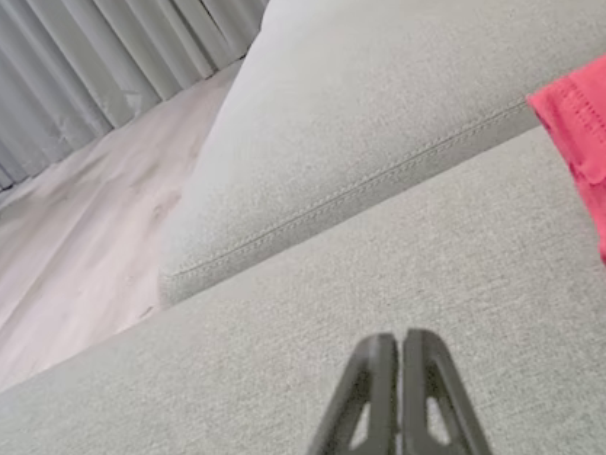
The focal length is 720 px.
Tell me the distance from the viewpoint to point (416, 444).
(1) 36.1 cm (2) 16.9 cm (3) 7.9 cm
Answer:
3
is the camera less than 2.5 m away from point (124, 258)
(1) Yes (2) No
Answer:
1
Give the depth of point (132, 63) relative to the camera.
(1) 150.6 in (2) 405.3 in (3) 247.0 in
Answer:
1
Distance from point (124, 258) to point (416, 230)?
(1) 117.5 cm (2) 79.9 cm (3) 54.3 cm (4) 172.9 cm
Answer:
4
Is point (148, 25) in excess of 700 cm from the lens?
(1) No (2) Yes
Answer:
1
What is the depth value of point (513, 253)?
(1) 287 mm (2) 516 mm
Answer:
1
